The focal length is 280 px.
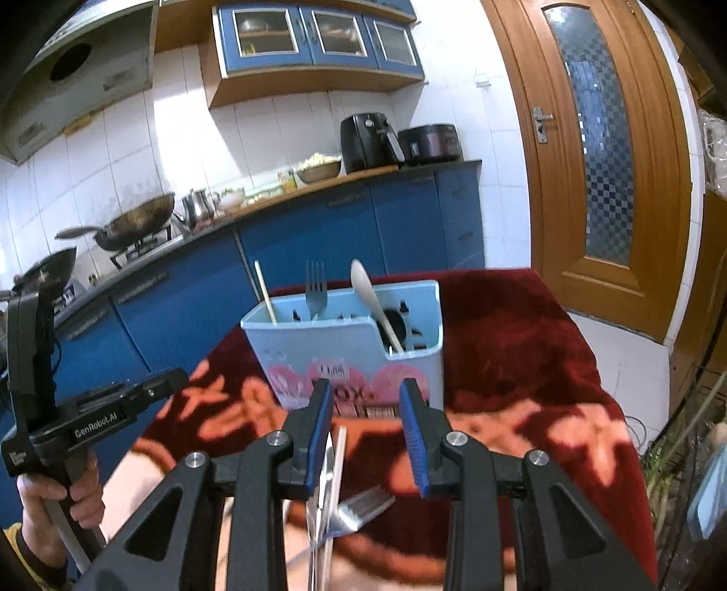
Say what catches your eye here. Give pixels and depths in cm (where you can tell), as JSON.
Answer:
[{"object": "knife", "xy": [321, 491]}, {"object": "metal fork", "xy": [316, 289], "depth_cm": 28.0}, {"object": "cloth-covered table", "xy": [523, 364], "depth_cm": 26.9}, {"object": "loose fork", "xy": [364, 507], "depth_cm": 17.0}, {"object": "chopstick", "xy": [339, 455], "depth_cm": 22.2}, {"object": "white spoon", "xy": [370, 296], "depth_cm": 25.2}]

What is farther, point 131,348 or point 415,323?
point 131,348

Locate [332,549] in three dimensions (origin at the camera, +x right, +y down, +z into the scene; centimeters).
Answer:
(-2.3, 17.0, 14.8)

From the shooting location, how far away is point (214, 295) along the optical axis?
653 millimetres

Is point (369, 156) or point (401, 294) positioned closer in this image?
point (401, 294)

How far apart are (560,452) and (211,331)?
2.509 ft

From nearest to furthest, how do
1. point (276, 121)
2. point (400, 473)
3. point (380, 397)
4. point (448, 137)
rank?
1. point (400, 473)
2. point (380, 397)
3. point (276, 121)
4. point (448, 137)

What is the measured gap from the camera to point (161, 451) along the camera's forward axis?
252 millimetres

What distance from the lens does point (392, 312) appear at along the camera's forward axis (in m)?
0.27

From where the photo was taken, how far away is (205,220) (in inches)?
35.32

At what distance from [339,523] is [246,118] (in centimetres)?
138.4

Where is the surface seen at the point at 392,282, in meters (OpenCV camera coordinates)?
(0.054, -0.064, 0.527)

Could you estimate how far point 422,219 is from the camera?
1.07 m

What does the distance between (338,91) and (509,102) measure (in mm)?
887

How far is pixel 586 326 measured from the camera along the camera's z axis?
1.06 metres

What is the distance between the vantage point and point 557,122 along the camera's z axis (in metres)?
0.78

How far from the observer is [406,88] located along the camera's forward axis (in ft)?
4.03

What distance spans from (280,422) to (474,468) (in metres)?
0.26
